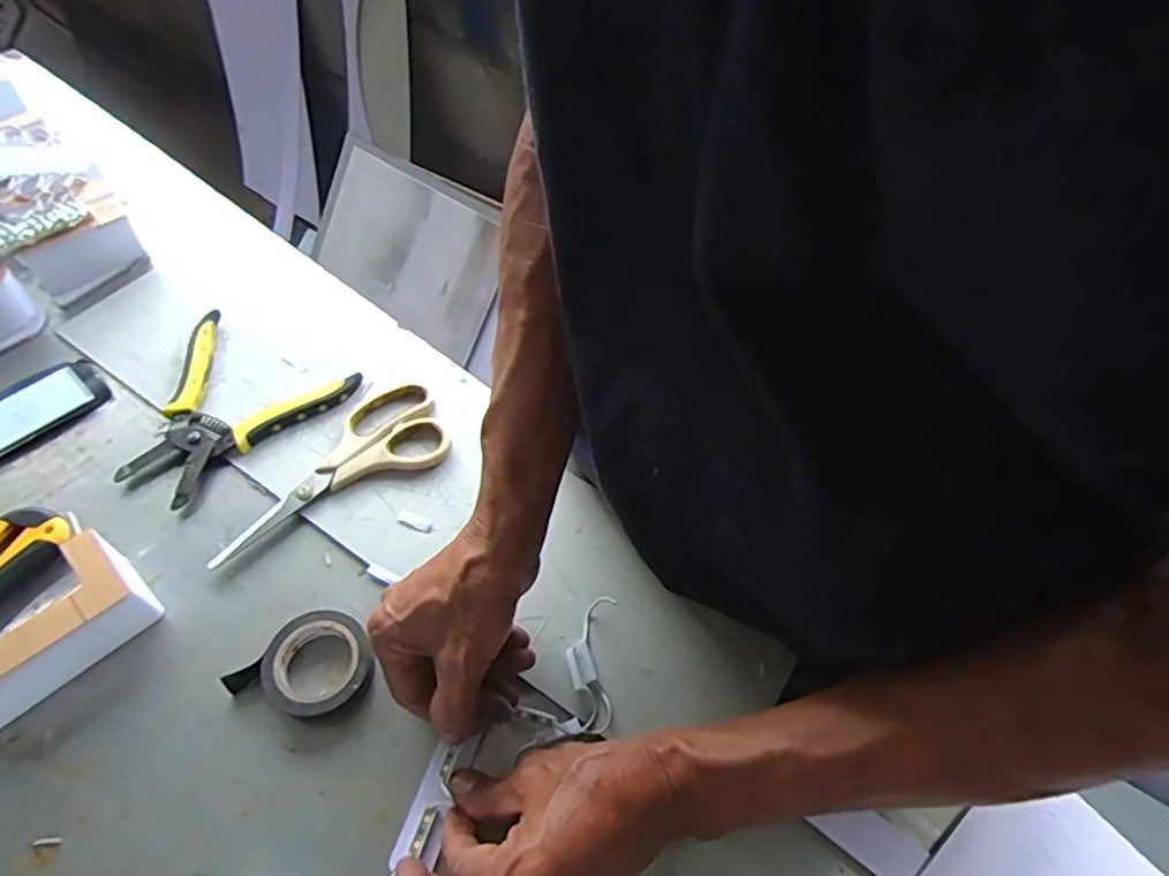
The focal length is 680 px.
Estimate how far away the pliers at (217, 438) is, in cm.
50.7
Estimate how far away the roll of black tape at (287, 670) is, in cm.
40.9
